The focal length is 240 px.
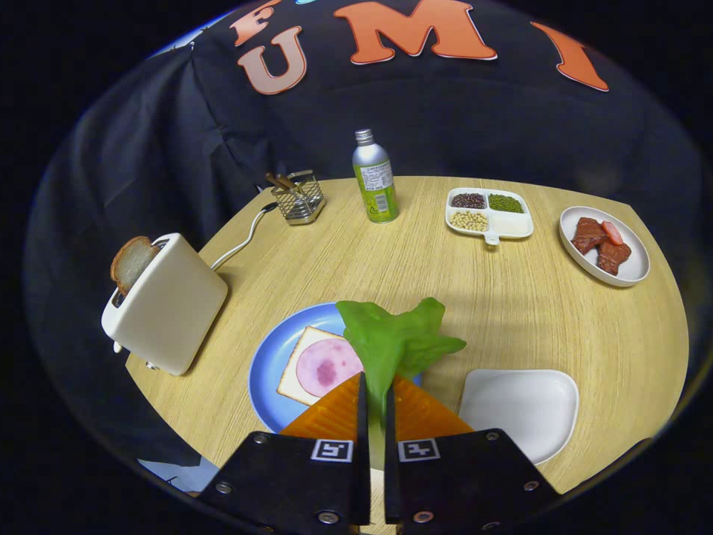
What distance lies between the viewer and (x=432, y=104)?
0.450 meters

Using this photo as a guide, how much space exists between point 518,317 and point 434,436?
251mm

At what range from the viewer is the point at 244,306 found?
1.293 feet

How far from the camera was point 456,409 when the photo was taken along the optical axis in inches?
7.70

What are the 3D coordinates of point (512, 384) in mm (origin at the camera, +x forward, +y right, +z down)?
(189, 161, 141)

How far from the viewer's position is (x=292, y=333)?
30.3 cm

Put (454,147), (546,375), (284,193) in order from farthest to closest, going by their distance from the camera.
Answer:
(454,147), (284,193), (546,375)

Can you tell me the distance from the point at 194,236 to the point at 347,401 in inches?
43.38

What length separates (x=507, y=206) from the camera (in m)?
0.384

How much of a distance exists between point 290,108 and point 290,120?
5.7 cm

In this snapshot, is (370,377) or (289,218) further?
(289,218)

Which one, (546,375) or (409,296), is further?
(409,296)

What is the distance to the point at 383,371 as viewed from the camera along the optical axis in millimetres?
130

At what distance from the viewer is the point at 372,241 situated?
1.429 feet

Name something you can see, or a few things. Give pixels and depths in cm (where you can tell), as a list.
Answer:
- round wooden table (504, 311): 26.4 cm
- white tray (522, 406): 16.6 cm
- green bottle (376, 179): 39.1 cm
- wire basket (298, 198)
- white toaster (165, 309)
- leafy greens (394, 342)

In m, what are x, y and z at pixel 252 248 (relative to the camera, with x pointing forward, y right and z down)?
(0.532, -0.244, -0.052)

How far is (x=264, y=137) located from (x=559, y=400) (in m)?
1.178

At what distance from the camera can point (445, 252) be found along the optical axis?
367mm
